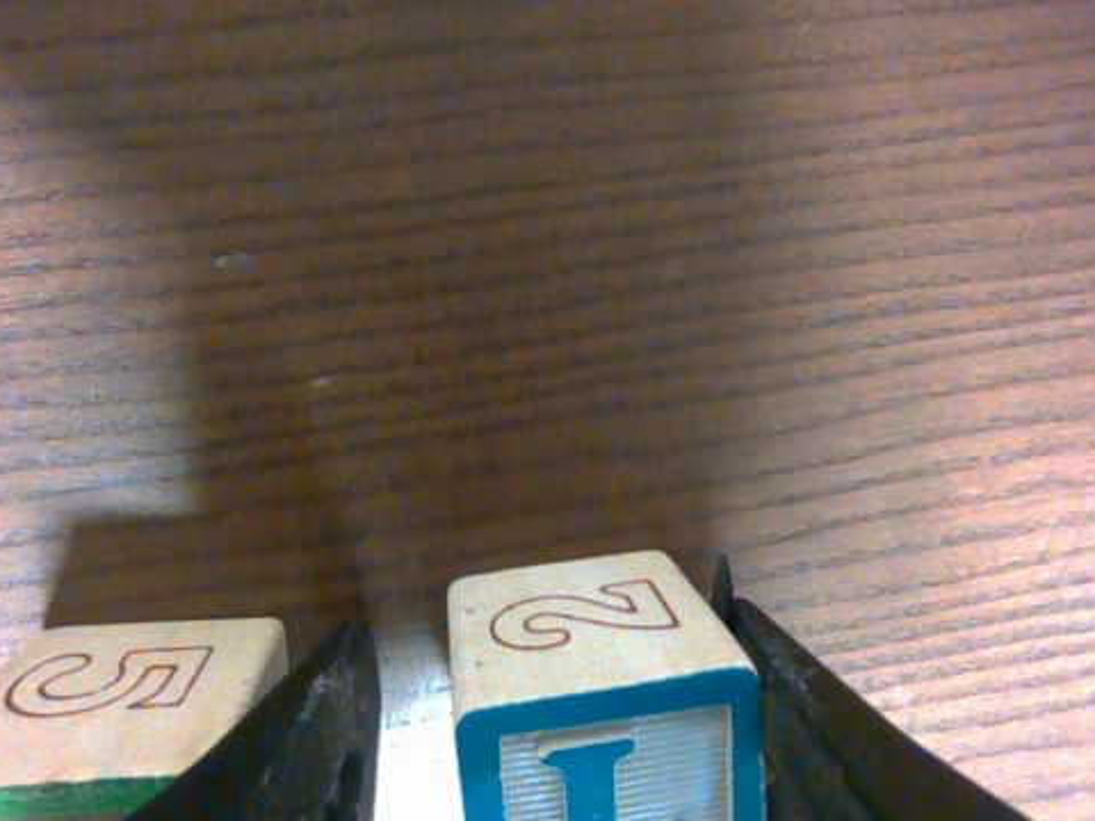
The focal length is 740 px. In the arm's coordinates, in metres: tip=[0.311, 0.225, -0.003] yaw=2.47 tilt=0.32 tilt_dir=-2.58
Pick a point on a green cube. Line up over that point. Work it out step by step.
Green cube: pixel (108, 694)
Going straight down, the gripper lands at: (529, 678)
Error right in the image: about -0.046 m
Error up in the image: about 0.007 m (measured parallel to the ground, though from here the point appears below the landing spot)
Image right, in the arm's axes = (cos(yaw), sin(yaw)) = (cos(2.47), sin(2.47)) = (-0.783, 0.622)
Image up, in the arm's axes = (-sin(yaw), cos(yaw)) = (-0.622, -0.783)
Move = error right * image right + error up * image up = -0.046 * (-0.783, 0.622) + 0.007 * (-0.622, -0.783) = (0.032, -0.034) m
Goal = tip + move = (0.311, 0.225) + (0.032, -0.034) = (0.343, 0.191) m
Length of the move = sqrt(0.032^2 + (-0.034)^2) = 0.047 m
Lined up already (within 0.02 m)? 0.047 >= 0.02, so no
